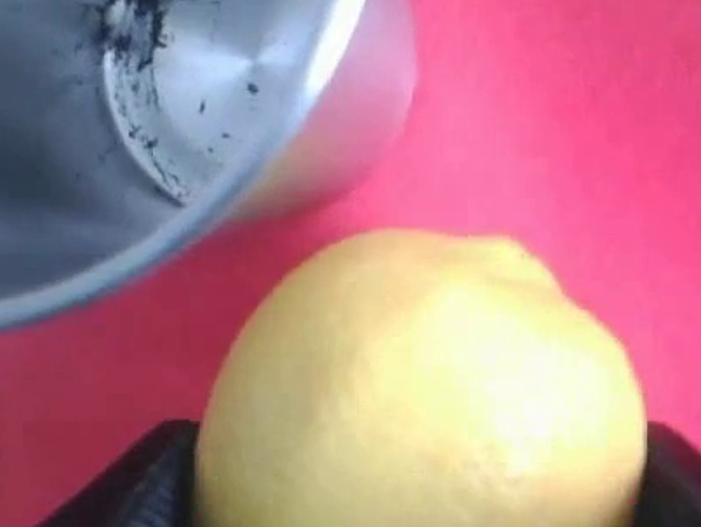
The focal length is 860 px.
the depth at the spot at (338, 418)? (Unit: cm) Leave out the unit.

9.1

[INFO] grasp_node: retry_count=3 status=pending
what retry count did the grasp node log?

3 retries

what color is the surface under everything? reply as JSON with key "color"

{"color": "pinkish red"}

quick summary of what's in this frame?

A close-up of a rounded yellow object, likely a lemon, next to a shiny silver metal container with dark specks inside, on a pinkish-red surface.

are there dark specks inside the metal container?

Yes, there are.

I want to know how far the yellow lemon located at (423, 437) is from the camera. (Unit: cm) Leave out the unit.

8.9

